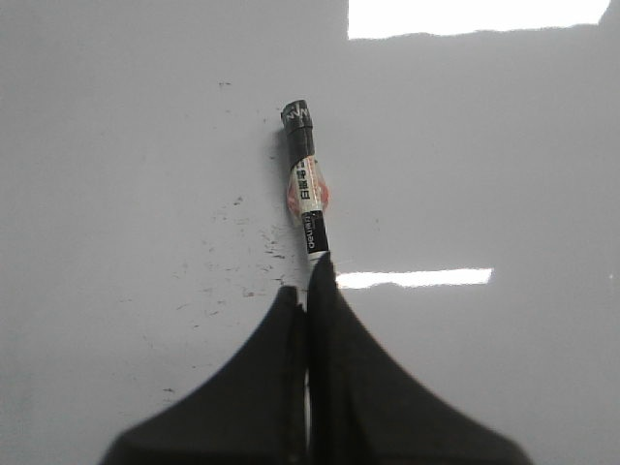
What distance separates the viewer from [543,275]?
33.7 centimetres

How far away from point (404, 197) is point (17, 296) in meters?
0.28

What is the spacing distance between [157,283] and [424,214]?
0.643 feet

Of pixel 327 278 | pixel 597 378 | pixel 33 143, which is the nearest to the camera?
pixel 327 278

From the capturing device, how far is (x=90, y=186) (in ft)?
1.13

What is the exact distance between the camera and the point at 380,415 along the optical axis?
0.07 metres

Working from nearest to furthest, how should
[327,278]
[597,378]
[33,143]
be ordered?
[327,278] < [597,378] < [33,143]

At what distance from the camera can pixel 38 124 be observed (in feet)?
1.16

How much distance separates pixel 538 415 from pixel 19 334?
0.35m

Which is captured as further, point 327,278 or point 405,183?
point 405,183

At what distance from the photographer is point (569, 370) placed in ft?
1.06

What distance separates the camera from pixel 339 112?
36.0cm

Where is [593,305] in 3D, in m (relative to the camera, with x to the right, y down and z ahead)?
(0.197, 0.066, 0.333)

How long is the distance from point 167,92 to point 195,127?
35mm

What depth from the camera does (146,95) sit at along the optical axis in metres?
0.36

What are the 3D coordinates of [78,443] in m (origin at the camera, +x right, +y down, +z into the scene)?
(-0.151, 0.152, 0.313)

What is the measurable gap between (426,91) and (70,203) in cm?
27.5

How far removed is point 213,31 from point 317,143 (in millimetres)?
120

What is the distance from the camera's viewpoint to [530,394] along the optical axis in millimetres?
321

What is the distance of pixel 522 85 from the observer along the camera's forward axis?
366 mm

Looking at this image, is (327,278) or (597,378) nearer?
(327,278)

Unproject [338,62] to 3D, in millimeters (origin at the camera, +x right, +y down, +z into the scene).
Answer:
(21, -115, 367)
